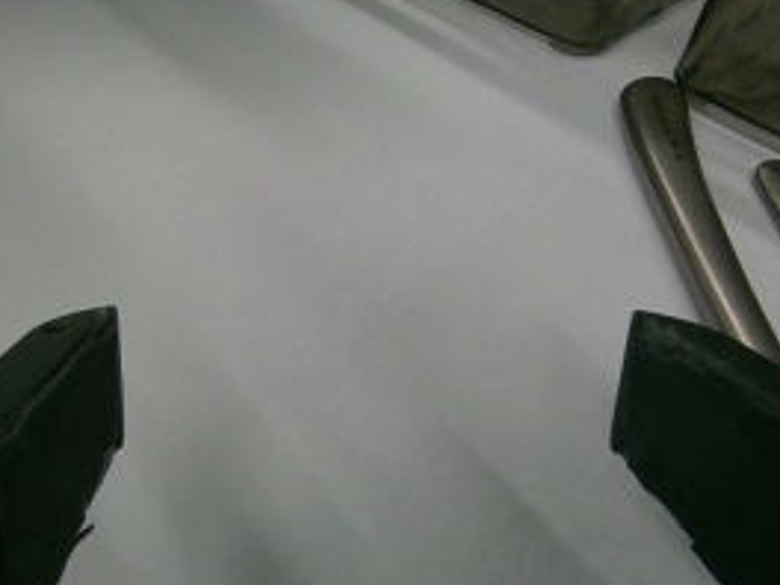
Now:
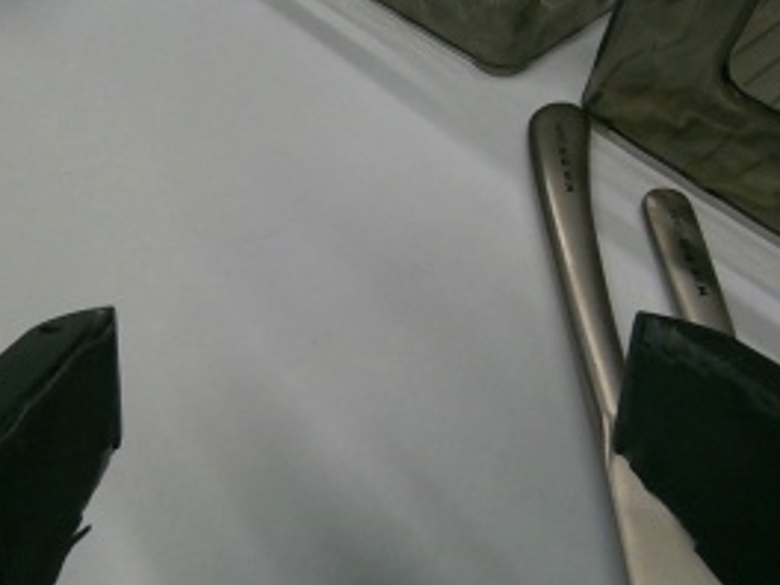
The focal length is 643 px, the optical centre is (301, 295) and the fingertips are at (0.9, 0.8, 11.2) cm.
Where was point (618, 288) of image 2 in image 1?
[745, 254]
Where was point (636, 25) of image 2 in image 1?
out of view
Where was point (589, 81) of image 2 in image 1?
[685, 54]
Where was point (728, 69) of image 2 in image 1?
out of view
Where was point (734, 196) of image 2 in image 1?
out of view
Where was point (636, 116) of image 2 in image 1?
[739, 87]
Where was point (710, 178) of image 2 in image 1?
out of view
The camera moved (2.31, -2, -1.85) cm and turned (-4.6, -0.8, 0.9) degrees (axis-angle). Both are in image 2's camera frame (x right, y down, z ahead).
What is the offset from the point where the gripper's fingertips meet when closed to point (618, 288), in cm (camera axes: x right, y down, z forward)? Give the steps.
Match in image 1: (745, 254)
Lens distortion: small
With the camera's turn undone = (745, 254) rotated by (4.6, 0.8, -0.9) degrees = (761, 194)
Parallax in x = 761 - 618 = 143 px
Pixels from centre = 761 - 301 = 460 px
Depth = (focal length * move right - pixels from centre * move ahead) / parallax = (643 * 2.31 - 460 * (-1.85)) / 143 = (1485.33 - (-851)) / 143 = 2336.33 / 143 = 16.3 cm
Right of the camera = (x - centre x) * depth / focal length = (618 - 301) * 16.3 / 643 = 8.0 cm
Down from the camera = (y - centre y) * depth / focal length = (288 - 295) * 16.3 / 643 = -0.2 cm
Offset = (right, down, depth) - fingertips = (8.0, -0.2, 16.3) - (0.9, 0.8, 11.2) = (7.1, -1.0, 5.1) cm
Would the fingertips close on that exact spot? no
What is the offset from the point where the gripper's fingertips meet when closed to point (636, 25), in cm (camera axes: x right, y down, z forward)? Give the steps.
Match in image 1: out of view, so can't triangulate
Estimated depth: about 16.6 cm
Right of the camera = (x - centre x) * depth / focal length = (636 - 301) * 16.6 / 643 = 8.6 cm
Down from the camera = (y - centre y) * depth / focal length = (25 - 295) * 16.6 / 643 = -7.0 cm
Offset = (right, down, depth) - fingertips = (8.6, -7.0, 16.6) - (0.9, 0.8, 11.2) = (7.7, -7.8, 5.4) cm
Would the fingertips close on that exact spot? no
